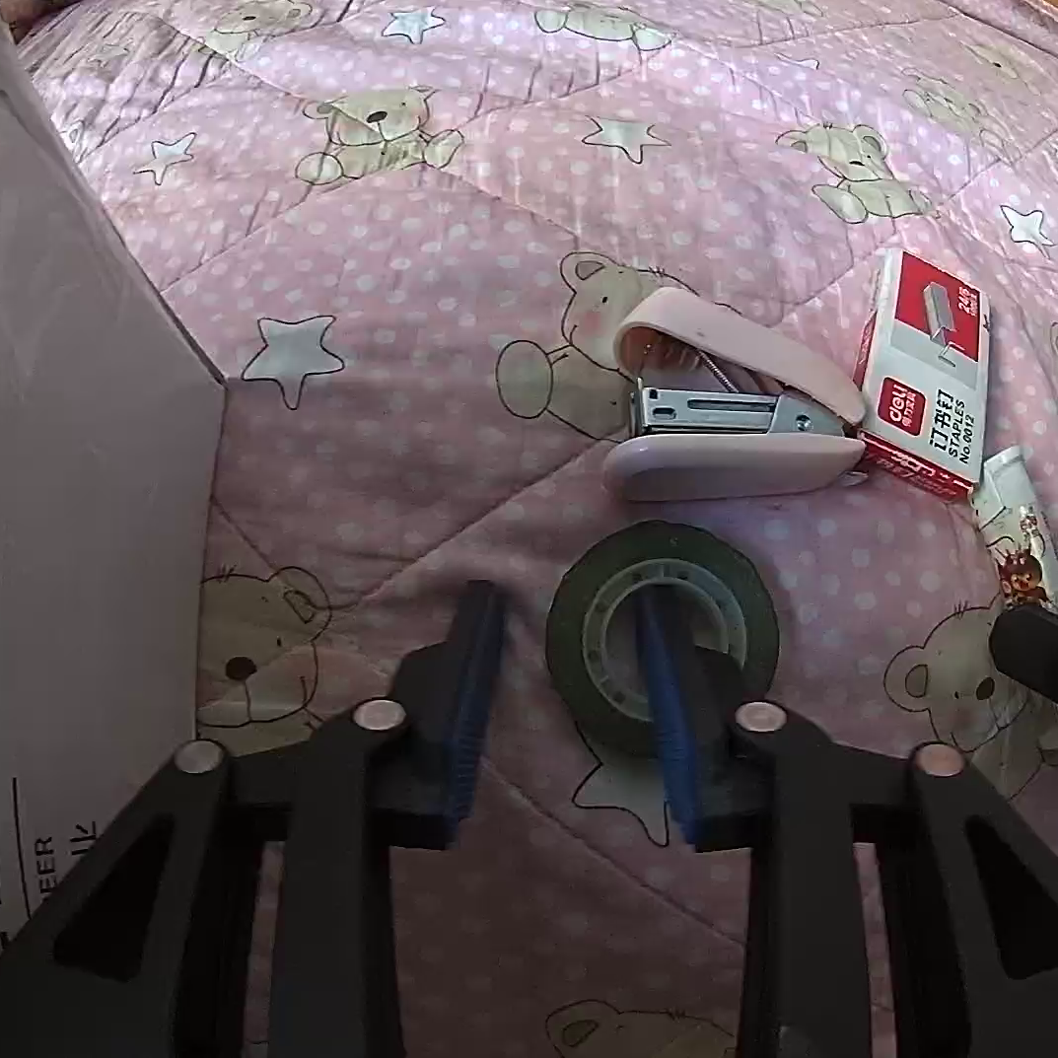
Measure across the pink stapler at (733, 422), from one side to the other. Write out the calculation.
True span ≈ 4.2 cm
Opposite edges: (733, 311), (733, 496)
Apparent span = 496 − 311 = 185 px
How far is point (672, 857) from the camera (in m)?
0.102
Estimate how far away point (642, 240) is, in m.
0.169
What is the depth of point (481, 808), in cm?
10.6
